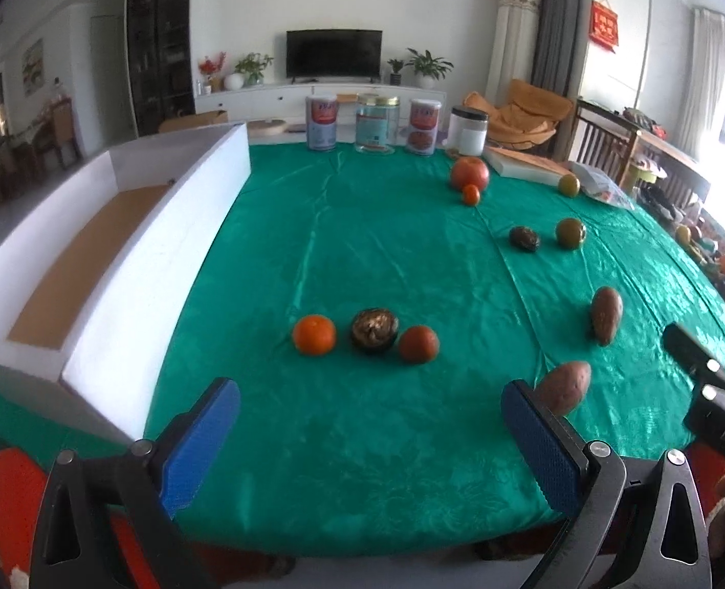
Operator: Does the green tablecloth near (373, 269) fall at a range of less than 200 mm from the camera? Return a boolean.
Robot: False
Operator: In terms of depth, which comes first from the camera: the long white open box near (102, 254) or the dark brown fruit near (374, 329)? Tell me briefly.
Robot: I'd say the dark brown fruit.
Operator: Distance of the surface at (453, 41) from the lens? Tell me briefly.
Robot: I'd say 2136 mm.
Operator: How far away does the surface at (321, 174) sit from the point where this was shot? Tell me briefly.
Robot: Close to 521 mm.
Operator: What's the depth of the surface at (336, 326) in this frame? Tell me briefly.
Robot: About 280 mm from the camera.
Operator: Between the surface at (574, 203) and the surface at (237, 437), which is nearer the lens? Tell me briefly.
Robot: That's the surface at (237, 437).
